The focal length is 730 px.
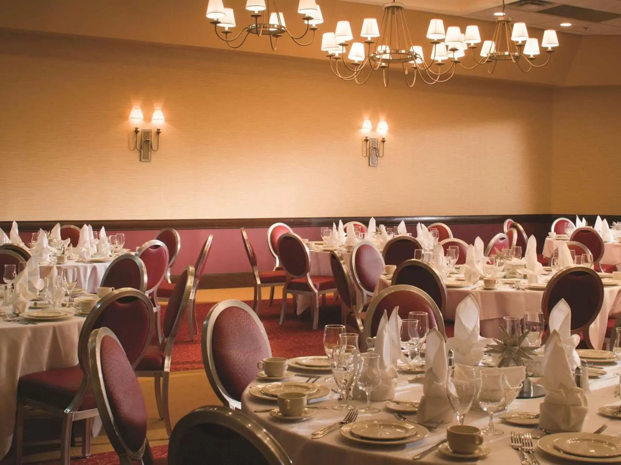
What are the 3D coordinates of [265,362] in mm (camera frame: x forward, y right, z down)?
(2804, -170, 497)

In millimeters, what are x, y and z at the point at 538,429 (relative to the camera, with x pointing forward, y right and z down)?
(2162, 679, 588)

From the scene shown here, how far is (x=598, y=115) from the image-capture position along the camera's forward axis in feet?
42.5

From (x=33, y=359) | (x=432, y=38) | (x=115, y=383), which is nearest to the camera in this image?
(x=115, y=383)

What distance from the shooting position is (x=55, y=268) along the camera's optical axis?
4736 mm

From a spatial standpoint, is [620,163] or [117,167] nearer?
[117,167]

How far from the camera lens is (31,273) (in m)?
4.78

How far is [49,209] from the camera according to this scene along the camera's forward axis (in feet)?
31.3

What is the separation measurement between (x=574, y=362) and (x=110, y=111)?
8.26 metres

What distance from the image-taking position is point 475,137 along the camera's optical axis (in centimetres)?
1247

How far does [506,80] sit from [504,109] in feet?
2.11

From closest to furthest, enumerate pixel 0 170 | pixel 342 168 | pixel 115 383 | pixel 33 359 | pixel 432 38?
pixel 115 383 < pixel 33 359 < pixel 432 38 < pixel 0 170 < pixel 342 168

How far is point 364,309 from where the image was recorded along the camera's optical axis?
6.77 meters

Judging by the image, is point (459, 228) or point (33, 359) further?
point (459, 228)

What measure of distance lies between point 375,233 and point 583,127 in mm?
5964

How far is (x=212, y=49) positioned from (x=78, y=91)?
188cm

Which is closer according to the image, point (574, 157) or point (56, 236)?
point (56, 236)

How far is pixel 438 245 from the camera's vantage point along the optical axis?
5.98 meters

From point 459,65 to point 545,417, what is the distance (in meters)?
10.3

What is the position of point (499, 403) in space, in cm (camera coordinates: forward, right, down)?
(206, 53, 49)

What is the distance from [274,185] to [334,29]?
2.41 metres

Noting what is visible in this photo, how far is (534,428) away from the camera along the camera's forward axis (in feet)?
7.17

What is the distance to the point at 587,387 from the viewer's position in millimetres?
2480
